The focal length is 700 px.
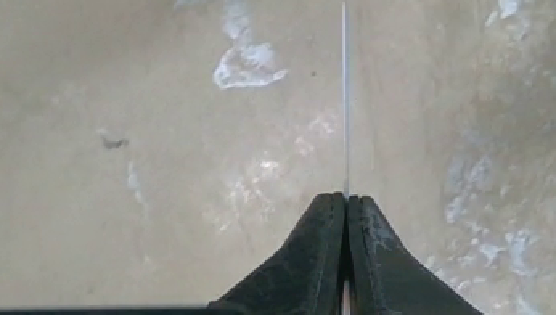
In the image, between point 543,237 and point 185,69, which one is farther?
point 185,69

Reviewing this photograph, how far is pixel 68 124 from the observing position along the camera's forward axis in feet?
1.115

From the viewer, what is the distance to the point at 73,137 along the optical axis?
1.116 ft

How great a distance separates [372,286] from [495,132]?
19.0 cm

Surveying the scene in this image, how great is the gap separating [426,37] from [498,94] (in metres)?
0.036

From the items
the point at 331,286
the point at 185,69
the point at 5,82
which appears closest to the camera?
the point at 331,286

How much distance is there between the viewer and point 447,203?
279mm

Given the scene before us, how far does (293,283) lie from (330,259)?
1.2cm

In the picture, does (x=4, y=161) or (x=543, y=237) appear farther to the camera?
(x=4, y=161)

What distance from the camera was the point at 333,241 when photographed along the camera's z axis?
0.112 meters

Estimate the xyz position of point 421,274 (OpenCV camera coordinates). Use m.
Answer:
(0.020, 0.016, 0.097)

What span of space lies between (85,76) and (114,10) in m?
0.035

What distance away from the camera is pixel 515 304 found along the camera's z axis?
0.915 feet

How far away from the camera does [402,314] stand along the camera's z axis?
0.270 ft

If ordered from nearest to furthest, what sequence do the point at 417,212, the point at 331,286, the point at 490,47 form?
the point at 331,286 < the point at 490,47 < the point at 417,212

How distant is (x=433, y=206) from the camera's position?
0.282m

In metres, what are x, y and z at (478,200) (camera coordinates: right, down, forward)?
(0.080, 0.017, 0.275)

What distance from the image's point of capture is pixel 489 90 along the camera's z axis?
26.3 centimetres

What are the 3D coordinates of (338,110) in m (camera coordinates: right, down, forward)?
(0.026, -0.020, 0.288)

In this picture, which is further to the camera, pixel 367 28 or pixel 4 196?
pixel 4 196

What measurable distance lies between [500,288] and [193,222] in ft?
0.453

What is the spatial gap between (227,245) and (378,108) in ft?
0.313

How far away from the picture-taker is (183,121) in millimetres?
316
